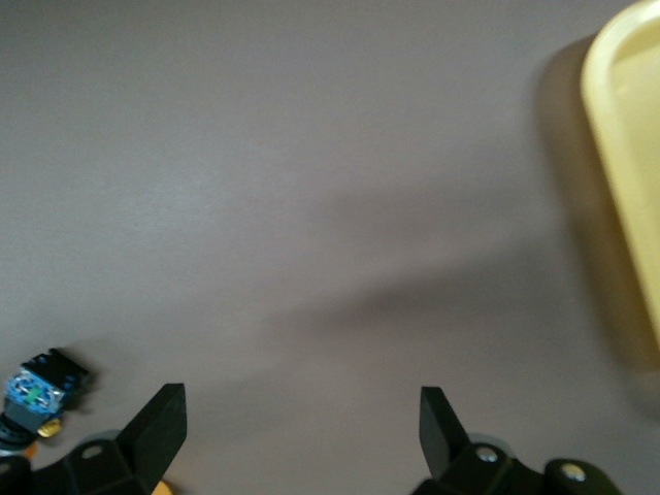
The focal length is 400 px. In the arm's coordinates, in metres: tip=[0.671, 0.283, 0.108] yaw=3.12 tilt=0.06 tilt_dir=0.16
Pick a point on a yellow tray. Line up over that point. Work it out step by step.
Yellow tray: pixel (622, 64)
Where the gripper would land: (325, 316)
Offset right in the picture ≈ 0.182 m
Offset up in the picture ≈ 0.158 m
Picture right, in the arm's axes = (cos(yaw), sin(yaw)) = (cos(3.12), sin(3.12)) = (-1.000, 0.022)
Picture up, in the arm's axes = (-sin(yaw), cos(yaw)) = (-0.022, -1.000)
Move = offset right · picture right + offset up · picture up = 0.182 · (-1.000, 0.022) + 0.158 · (-0.022, -1.000) = (-0.185, -0.154) m
New position = tip + move = (0.671, 0.283) + (-0.185, -0.154) = (0.486, 0.129) m
Distance to move = √((-0.185)² + (-0.154)²) = 0.241 m
Lined up before moving (within 0.02 m)? 0.241 ≥ 0.02, so no
